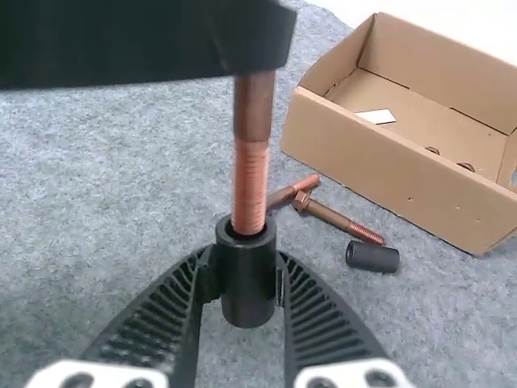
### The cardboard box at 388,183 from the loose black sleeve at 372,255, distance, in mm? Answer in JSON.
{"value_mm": 64}

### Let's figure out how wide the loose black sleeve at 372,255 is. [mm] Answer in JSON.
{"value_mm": 20}

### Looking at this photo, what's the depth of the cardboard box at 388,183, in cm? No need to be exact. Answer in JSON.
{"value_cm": 29}

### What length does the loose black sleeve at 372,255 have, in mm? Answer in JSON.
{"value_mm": 38}

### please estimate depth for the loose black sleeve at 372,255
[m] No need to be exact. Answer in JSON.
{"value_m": 0.26}

